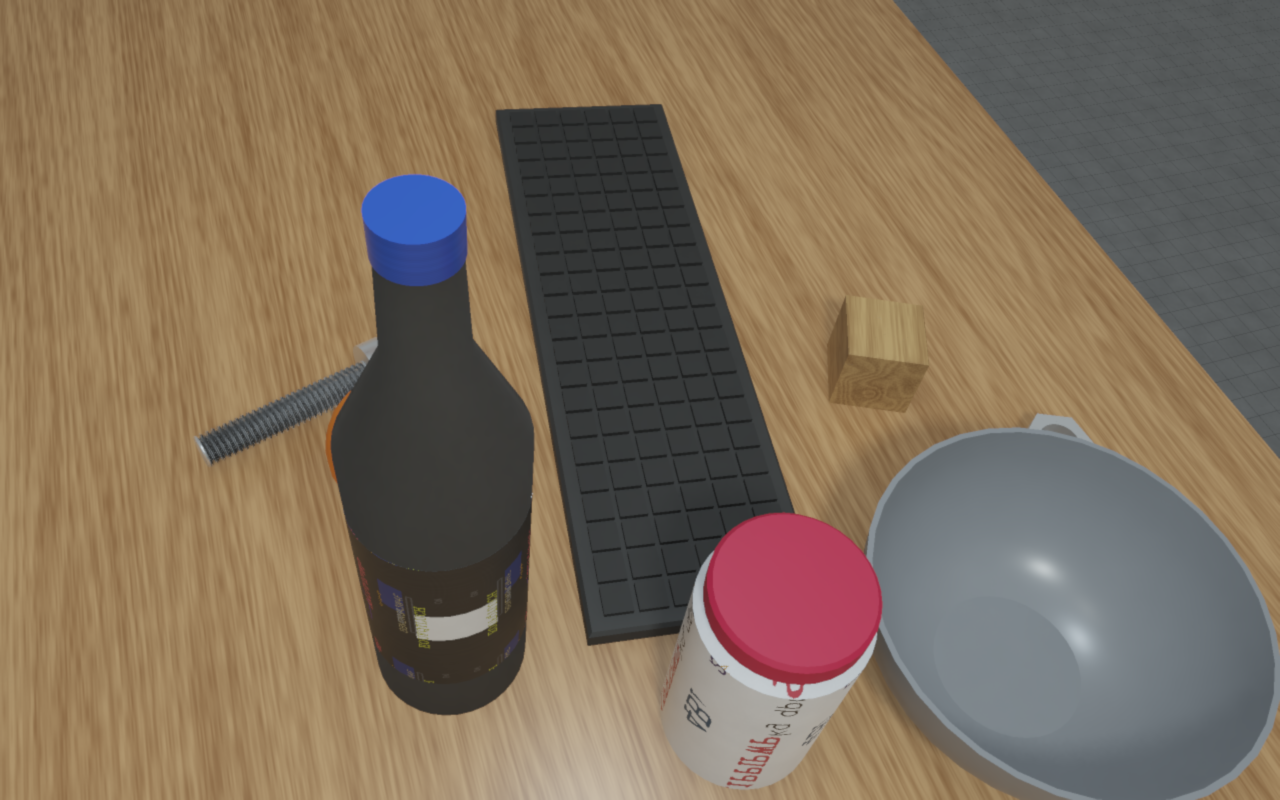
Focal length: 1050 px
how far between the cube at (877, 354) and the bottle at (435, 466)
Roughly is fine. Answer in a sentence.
From the cube at (877, 354) to the bottle at (435, 466) it is 35 cm.

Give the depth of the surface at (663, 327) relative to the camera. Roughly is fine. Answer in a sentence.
Relative to the camera, the surface at (663, 327) sits at a depth of 67 cm.

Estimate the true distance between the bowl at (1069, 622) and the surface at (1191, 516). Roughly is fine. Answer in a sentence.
The Euclidean distance from the bowl at (1069, 622) to the surface at (1191, 516) measures 9 cm.

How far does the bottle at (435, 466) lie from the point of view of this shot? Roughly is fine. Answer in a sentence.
The bottle at (435, 466) lies at roughly 36 cm from the camera.

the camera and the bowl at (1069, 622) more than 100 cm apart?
no

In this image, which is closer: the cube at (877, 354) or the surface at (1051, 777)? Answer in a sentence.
Between the cube at (877, 354) and the surface at (1051, 777), the one more in the foreground is the surface at (1051, 777).

